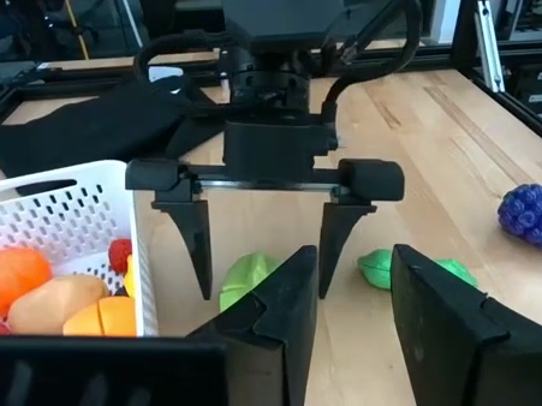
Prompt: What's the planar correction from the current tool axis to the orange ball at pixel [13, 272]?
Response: left 22.9 cm, then down 9.2 cm

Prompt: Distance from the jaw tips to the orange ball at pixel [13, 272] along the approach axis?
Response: 14.4 cm

